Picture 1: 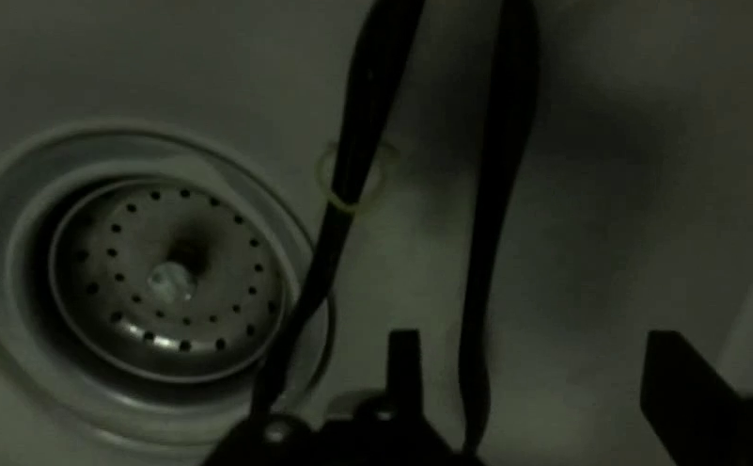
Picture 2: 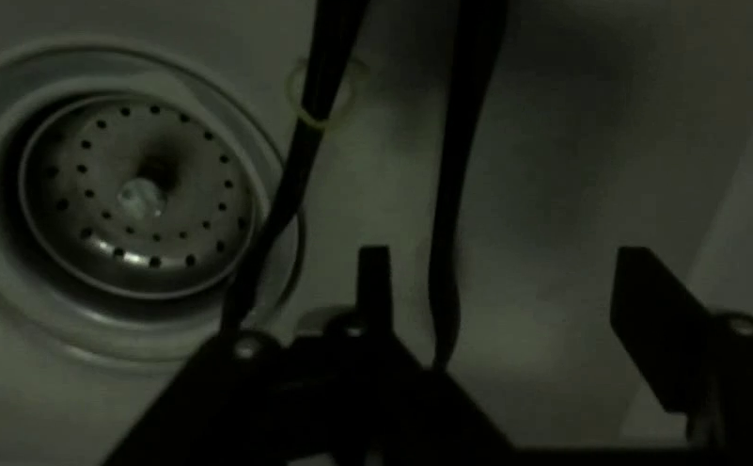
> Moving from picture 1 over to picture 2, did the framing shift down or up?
Down
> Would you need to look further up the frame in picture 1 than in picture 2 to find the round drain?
No
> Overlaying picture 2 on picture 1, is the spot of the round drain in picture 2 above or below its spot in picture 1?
Above
